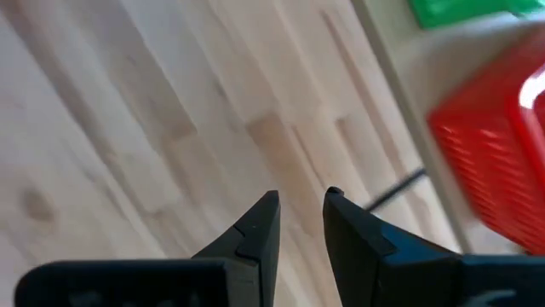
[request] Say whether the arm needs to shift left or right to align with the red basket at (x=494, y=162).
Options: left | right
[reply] right
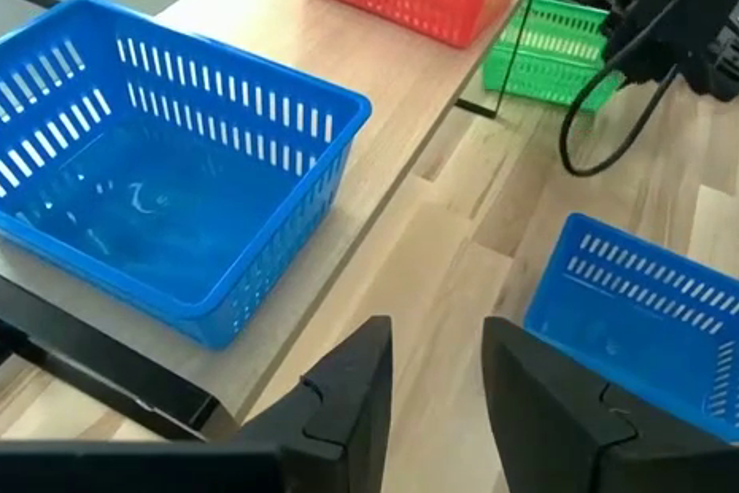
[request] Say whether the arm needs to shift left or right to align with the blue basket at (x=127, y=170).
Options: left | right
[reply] left
